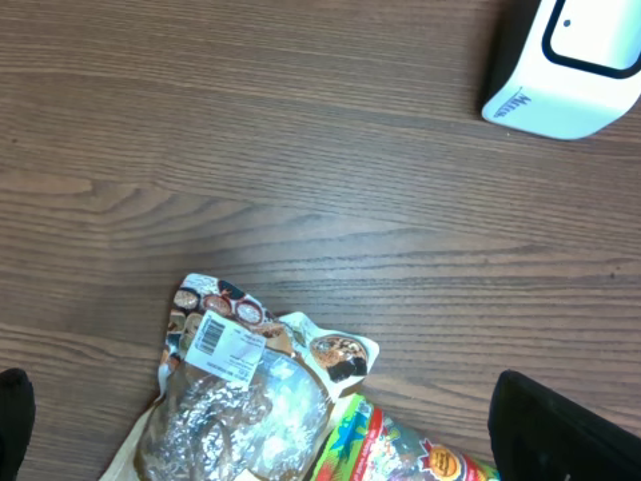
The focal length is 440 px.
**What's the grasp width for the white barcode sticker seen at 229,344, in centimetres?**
4.9 cm

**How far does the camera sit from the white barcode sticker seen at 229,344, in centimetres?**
30.7 cm

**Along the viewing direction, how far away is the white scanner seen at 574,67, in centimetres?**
29.7 cm

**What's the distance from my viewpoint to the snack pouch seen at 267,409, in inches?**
11.9 in

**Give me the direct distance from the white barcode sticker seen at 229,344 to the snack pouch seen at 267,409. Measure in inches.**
2.1 in

